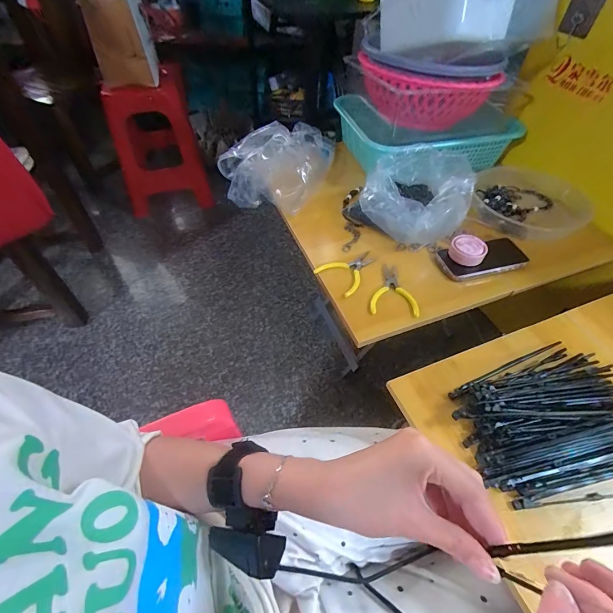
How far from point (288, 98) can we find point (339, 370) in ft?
4.713

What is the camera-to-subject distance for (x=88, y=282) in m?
1.219

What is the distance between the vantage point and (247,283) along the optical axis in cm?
123.4

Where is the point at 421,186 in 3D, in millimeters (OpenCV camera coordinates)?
(241, -250, 708)

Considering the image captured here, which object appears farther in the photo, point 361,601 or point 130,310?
point 130,310

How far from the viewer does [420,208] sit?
0.600m

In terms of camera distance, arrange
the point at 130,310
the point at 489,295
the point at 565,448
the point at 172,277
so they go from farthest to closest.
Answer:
the point at 172,277 → the point at 130,310 → the point at 489,295 → the point at 565,448

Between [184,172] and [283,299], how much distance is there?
0.722 m

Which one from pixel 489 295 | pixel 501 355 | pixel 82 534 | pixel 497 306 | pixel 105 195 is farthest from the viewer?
pixel 105 195

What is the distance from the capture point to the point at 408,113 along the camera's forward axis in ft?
2.323

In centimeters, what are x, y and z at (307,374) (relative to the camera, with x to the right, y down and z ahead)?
(0.3, 20.5, 102.1)

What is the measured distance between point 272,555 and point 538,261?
0.627 meters

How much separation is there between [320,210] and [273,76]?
4.210ft

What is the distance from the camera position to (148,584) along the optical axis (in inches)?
9.10

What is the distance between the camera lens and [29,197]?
77.8cm

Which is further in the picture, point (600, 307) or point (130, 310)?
point (130, 310)

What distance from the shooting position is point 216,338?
1.083m

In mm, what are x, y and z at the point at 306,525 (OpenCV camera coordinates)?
(0, 248, 383)

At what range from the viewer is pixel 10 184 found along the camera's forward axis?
746 mm

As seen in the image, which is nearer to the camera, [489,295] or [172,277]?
[489,295]

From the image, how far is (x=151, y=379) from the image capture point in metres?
0.988

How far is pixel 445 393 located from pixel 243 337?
0.769 meters

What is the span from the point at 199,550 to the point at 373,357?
723 millimetres
